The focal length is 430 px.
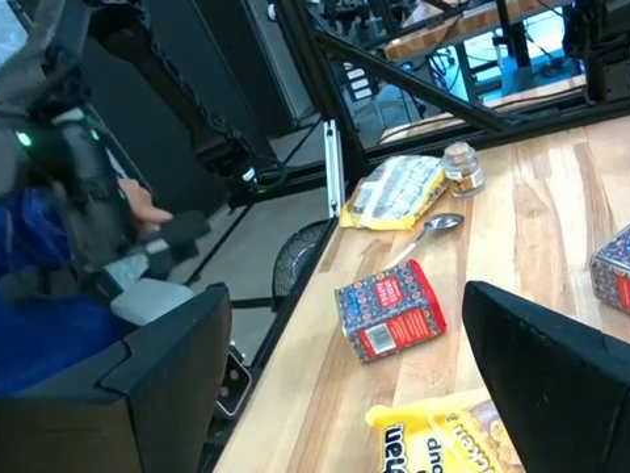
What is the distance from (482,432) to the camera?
0.803 feet

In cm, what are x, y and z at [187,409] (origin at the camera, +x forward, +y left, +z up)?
(7.9, 2.4, -3.2)

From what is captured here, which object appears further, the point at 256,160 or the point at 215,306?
the point at 256,160

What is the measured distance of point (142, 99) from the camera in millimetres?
2953

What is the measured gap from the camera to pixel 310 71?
2.039 ft

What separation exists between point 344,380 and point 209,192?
3.17 m

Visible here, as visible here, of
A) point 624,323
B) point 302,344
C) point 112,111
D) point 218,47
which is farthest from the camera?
point 218,47

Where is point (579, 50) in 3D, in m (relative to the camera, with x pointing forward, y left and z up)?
(0.511, -0.322, 0.226)

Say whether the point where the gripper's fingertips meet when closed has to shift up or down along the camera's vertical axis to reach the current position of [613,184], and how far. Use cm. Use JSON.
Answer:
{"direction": "up", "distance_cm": 7.1}

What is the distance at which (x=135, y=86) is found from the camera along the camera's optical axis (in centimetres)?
291.3

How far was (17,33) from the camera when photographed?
2.26m

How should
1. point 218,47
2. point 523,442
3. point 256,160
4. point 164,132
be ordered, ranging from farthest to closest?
1. point 218,47
2. point 164,132
3. point 256,160
4. point 523,442

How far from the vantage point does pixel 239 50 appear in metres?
3.53

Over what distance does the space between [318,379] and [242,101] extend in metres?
3.49

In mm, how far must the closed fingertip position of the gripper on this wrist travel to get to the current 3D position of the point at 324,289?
387

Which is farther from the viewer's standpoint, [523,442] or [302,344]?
[302,344]

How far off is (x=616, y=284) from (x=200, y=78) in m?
3.38

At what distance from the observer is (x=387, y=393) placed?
34.1 cm

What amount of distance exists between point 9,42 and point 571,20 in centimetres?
264.6

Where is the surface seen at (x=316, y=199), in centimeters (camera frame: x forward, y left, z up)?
(75.0, -0.3, 6.6)

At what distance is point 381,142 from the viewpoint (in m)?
0.78

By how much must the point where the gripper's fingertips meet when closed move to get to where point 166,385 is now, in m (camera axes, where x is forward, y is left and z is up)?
(-0.040, 0.035, -0.007)

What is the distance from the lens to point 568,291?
0.35 meters

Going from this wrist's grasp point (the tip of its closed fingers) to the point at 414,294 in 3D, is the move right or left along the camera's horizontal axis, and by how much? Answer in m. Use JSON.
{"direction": "right", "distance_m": 0.072}

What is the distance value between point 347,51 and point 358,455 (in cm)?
50.9

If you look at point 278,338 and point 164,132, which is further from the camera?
point 164,132

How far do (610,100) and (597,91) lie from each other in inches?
0.77
